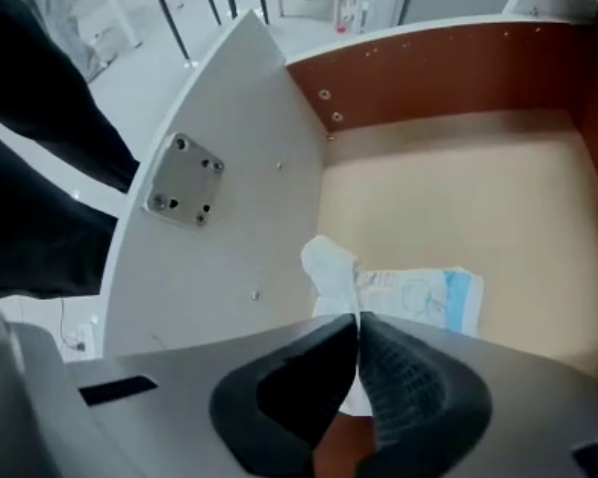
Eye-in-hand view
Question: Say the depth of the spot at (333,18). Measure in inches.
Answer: Approximately 37.7in.

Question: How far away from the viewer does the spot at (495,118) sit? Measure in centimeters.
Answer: It's roughly 17.9cm from the lens.

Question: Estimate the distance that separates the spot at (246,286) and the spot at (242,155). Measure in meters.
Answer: Roughly 0.104m.

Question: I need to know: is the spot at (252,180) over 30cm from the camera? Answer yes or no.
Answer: No.

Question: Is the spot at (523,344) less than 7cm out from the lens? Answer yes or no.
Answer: No.

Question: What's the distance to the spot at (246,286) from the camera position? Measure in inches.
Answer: Depth: 7.3in.

